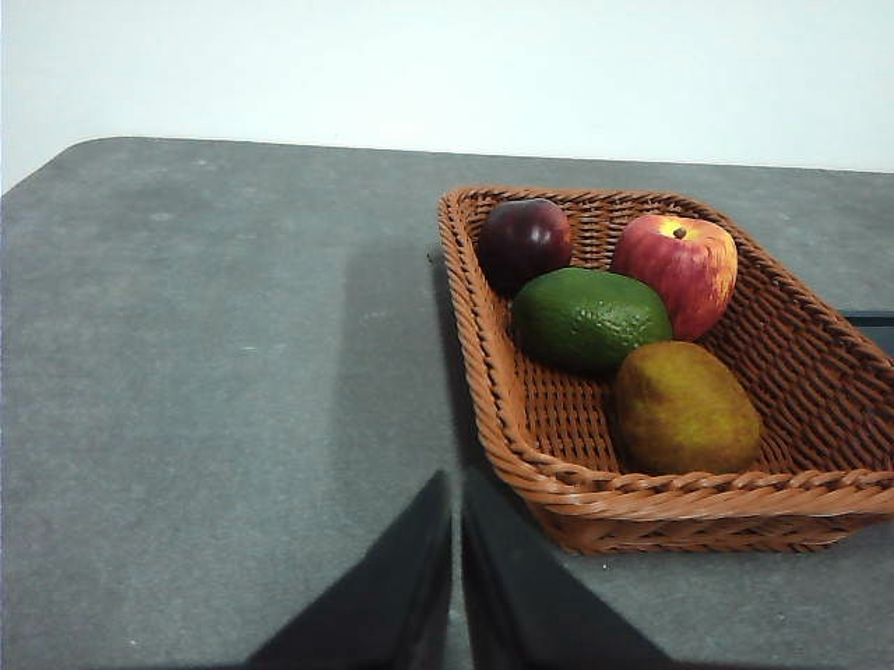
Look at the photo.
To grasp the green fruit at [579, 320], the gripper must open about 5.5 cm.
The physical length of the green fruit at [579, 320] comes to roughly 8.6 cm.
Seen from the camera, the red apple at [685, 257] lies at a depth of 34.8 cm.
